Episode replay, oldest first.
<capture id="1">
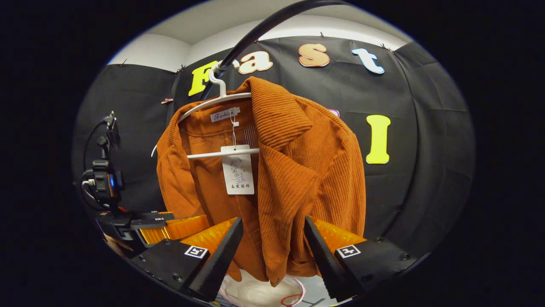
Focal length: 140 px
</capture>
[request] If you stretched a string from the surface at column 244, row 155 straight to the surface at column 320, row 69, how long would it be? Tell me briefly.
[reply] About 73.9 cm, straight-line.
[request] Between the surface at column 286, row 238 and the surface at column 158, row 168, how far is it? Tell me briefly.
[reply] Close to 26.2 cm.
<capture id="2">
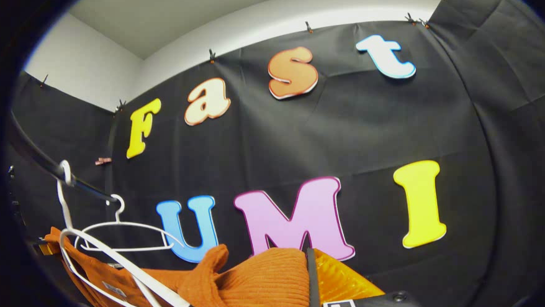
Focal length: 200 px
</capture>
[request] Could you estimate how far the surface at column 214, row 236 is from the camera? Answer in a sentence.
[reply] It's about 59.7 cm away.
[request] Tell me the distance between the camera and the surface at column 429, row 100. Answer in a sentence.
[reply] It's 48.1 cm away.
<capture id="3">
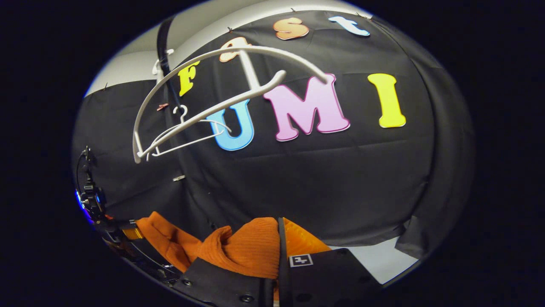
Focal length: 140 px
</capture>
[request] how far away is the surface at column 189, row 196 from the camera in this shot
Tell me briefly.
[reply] Depth: 94.6 cm.
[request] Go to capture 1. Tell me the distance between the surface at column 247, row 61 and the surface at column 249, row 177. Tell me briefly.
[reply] Roughly 88.6 cm.
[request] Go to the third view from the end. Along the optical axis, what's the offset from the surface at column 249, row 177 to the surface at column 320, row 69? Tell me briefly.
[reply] 36.9 cm, approximately.
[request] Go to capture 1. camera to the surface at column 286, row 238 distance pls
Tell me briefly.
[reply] Roughly 12.6 cm from the viewpoint.
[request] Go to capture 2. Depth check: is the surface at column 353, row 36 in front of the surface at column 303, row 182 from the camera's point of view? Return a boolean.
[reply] False
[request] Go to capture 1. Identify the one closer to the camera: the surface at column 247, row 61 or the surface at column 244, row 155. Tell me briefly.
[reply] Should be the surface at column 244, row 155.
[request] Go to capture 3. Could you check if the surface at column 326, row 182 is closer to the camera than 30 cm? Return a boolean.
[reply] False
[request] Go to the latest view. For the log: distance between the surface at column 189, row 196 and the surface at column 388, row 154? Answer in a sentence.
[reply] It's about 138.0 cm.
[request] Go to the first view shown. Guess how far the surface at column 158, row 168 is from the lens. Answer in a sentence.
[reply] The surface at column 158, row 168 sits about 19.5 cm away.
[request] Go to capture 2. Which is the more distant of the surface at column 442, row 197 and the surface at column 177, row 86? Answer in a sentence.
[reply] The surface at column 177, row 86 is further away.
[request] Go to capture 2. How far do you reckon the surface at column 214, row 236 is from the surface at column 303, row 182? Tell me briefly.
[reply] 36.9 cm or so.
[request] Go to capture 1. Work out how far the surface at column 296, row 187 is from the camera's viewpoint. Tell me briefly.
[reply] Somewhere near 11.8 cm.
